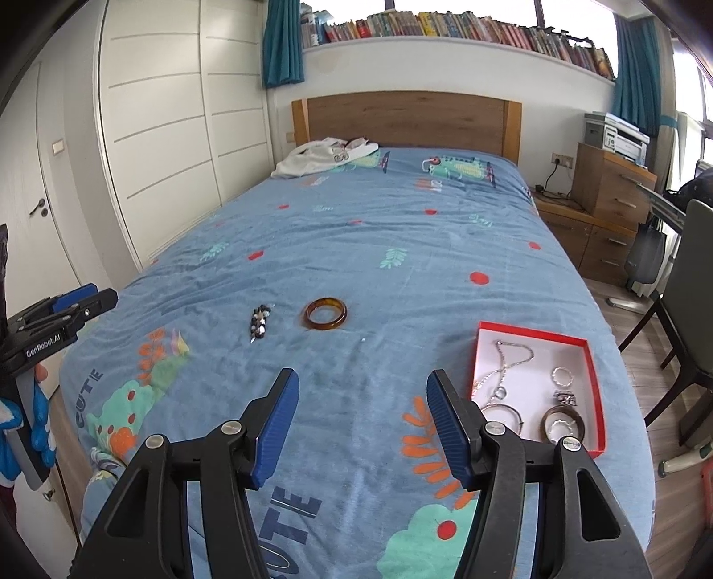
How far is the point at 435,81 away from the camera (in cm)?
129.2

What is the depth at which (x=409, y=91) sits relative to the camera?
1.350m

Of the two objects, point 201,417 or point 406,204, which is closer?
point 201,417

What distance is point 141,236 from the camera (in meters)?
0.994

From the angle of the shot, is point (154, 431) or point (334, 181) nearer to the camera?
point (154, 431)

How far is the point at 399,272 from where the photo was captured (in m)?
0.587

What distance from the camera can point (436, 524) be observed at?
220 millimetres

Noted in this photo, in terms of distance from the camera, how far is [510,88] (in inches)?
45.33

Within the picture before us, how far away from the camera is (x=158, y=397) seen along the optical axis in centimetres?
36.2

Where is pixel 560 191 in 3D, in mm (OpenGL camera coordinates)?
(1390, 793, -1447)

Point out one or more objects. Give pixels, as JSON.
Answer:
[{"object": "beaded bracelet", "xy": [261, 321]}, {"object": "thin hoop", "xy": [502, 411]}, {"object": "dark round bangle", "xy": [562, 422]}, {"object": "amber bangle", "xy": [326, 314]}, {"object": "silver chain necklace", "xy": [506, 363]}, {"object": "small silver ring", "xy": [562, 377]}]

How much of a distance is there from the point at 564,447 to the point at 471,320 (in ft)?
1.388

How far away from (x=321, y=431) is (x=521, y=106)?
192.5 centimetres

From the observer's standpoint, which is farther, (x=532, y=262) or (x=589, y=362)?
(x=532, y=262)

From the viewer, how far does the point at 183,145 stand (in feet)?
3.562

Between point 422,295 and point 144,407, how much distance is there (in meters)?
0.568

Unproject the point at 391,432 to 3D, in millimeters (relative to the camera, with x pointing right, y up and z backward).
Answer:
(37, -161, -318)

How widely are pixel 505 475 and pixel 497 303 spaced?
1.602 ft
